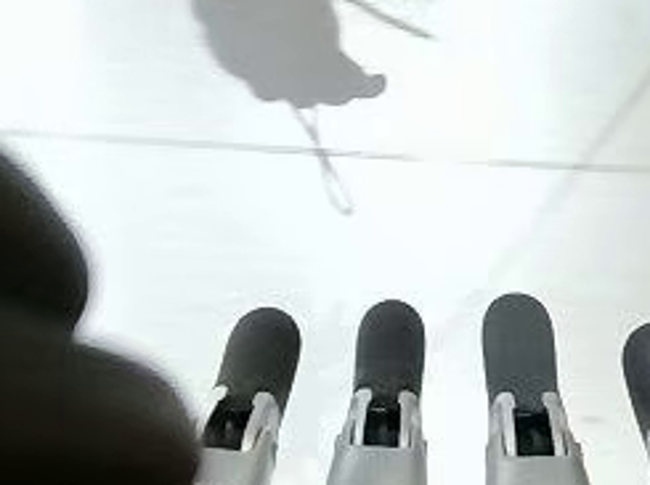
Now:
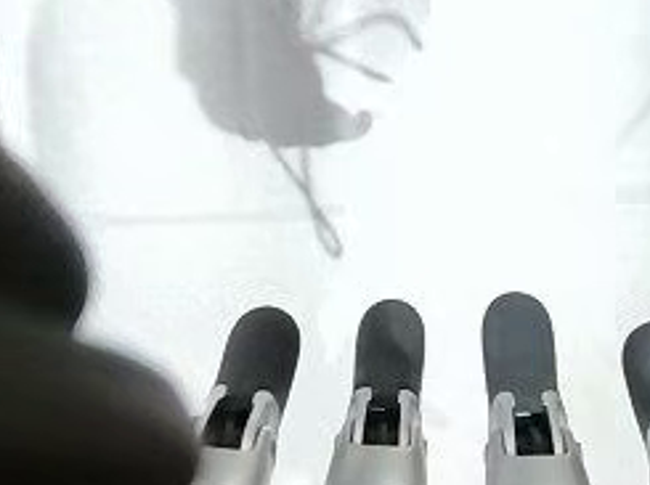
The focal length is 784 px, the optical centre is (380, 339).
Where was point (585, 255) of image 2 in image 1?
[316, 217]
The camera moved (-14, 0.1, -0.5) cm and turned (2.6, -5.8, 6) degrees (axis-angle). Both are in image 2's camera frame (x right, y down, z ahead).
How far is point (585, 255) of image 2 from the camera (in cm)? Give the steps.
Match in image 1: (316, 217)
Lens distortion: small
Without the rotation = (316, 217) rotated by (-2.6, 5.8, -6) degrees = (385, 257)
Shift in x = 385 − 585 = -200 px
Pixels from centre = 385 − 380 = 5 px
Depth = (focal length × move right − pixels from centre × move ahead) / shift = (784 × (-14) − 5 × (-0.5)) / (-200) = (-10976 − (-2.5)) / (-200) = -10973.5 / (-200) = 54.9 cm
